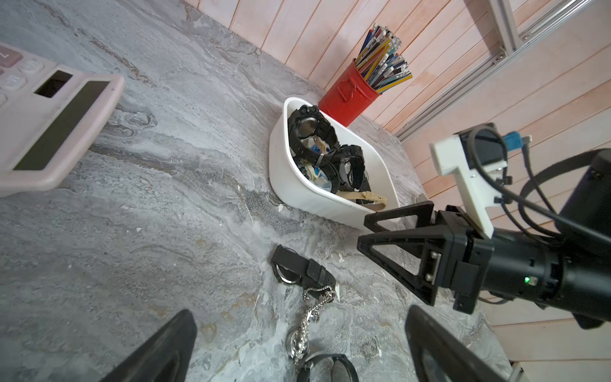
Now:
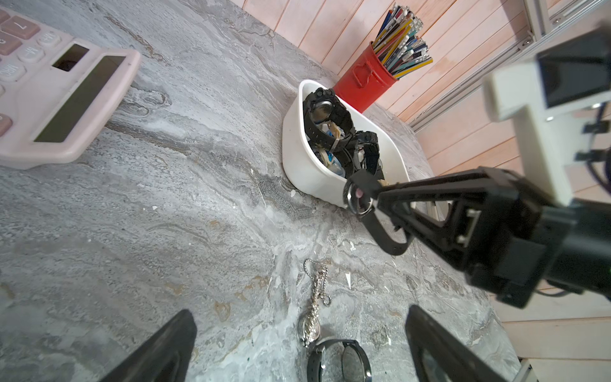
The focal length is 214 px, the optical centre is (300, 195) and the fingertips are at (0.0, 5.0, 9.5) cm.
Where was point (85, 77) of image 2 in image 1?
[68, 103]
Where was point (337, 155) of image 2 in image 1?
[323, 168]
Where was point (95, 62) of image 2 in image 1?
[79, 87]
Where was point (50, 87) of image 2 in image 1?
[32, 114]
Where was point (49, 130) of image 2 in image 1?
[30, 157]
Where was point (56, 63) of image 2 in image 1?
[38, 90]
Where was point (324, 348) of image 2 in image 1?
[313, 364]
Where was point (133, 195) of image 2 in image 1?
[117, 218]
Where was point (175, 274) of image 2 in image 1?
[159, 296]
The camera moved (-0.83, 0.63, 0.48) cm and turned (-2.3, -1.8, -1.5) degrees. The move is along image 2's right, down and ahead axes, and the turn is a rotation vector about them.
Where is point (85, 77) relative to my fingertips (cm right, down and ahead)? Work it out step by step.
Same point in image 1: (68, 103)
Lens distortion: small, but non-square pixels can throw off triangulation
Depth ≈ 16.7 cm
Right of the camera ≈ -16.8 cm
Down from the camera ≈ -8.7 cm
From the fingertips = (right, down, depth) − fingertips = (-16.8, -8.7, 16.7) − (0.0, 5.0, 9.5) = (-16.8, -13.7, 7.2) cm
If I closed now, would that point be between the fingertips? no
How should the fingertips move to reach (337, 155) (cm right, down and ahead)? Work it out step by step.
Same point in image 1: (323, 168)
Lens distortion: small
Corrected for the turn = (323, 168) rotated by (2.3, 1.8, 1.5) degrees = (331, 160)
Parallax in x = 331 − 337 = -6 px, too small to triangulate
Depth ≈ 31.6 cm
Right of the camera ≈ 5.5 cm
Down from the camera ≈ -5.5 cm
From the fingertips = (right, down, depth) − fingertips = (5.5, -5.5, 31.6) − (0.0, 5.0, 9.5) = (5.5, -10.5, 22.1) cm
If I closed now, would that point be between the fingertips? no
